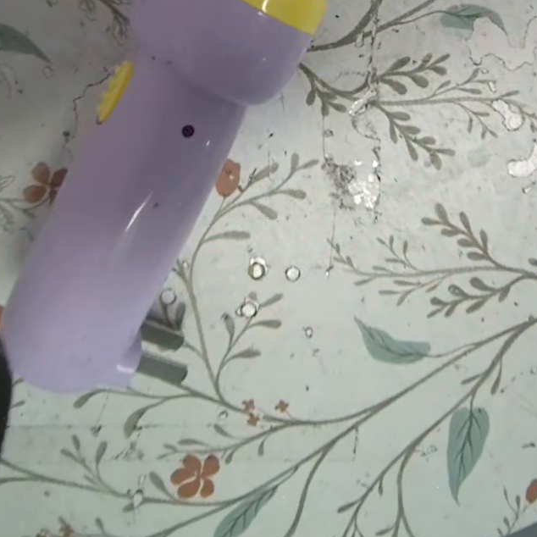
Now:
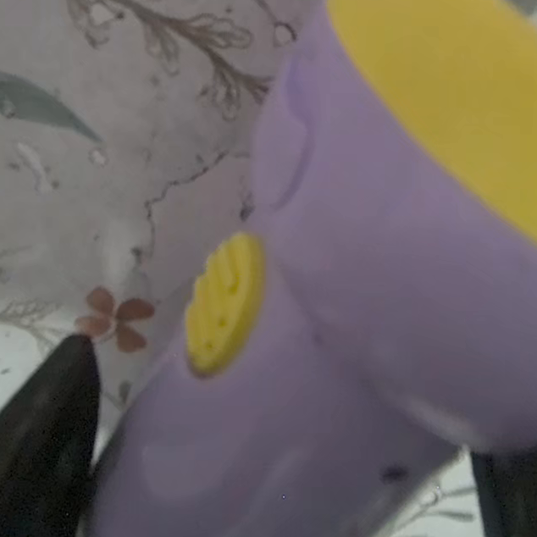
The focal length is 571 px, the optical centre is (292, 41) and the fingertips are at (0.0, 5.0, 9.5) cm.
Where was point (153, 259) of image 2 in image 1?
[75, 138]
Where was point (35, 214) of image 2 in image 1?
[6, 112]
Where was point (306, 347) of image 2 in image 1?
[159, 74]
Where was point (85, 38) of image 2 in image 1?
[45, 2]
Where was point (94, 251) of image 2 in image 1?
[40, 136]
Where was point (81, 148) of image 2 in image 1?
[38, 67]
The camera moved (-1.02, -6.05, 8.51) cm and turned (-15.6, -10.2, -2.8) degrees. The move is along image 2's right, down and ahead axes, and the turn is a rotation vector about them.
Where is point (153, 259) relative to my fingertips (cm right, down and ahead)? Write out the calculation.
Same point in image 1: (75, 138)
Lens distortion: small
Corrected for the turn = (75, 138) rotated by (15.6, 10.2, 2.8) degrees = (186, -28)
Disparity in y = -28 - 259 = -287 px
Pixels from centre = -28 - 41 = -69 px
Depth = (focal length * move down - pixels from centre * move ahead) / disparity = (571 * (-6.05) - (-69) * 8.51) / (-287) = (-3454.55 - (-587.19)) / (-287) = -2867.36 / (-287) = 10.0 cm
Right of the camera: about -2.4 cm
Down from the camera: about 3.6 cm
Offset = (right, down, depth) - fingertips = (-2.4, 3.6, 10.0) - (0.0, 5.0, 9.5) = (-2.4, -1.4, 0.5) cm
If I closed now, would that point be between the fingertips? maybe
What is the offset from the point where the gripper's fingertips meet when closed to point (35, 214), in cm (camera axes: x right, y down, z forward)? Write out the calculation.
Same point in image 1: (6, 112)
Lens distortion: small
Corrected for the turn = (6, 112) rotated by (15.6, 10.2, 2.8) degrees = (124, -55)
Disparity in y = -55 - 214 = -269 px
Pixels from centre = -55 - 41 = -96 px
Depth = (focal length * move down - pixels from centre * move ahead) / disparity = (571 * (-6.05) - (-96) * 8.51) / (-269) = (-3454.55 - (-816.96)) / (-269) = -2637.59 / (-269) = 9.8 cm
Right of the camera: about -4.4 cm
Down from the camera: about 2.8 cm
Offset = (right, down, depth) - fingertips = (-4.4, 2.8, 9.8) - (0.0, 5.0, 9.5) = (-4.4, -2.2, 0.3) cm
If I closed now, would that point be between the fingertips? no
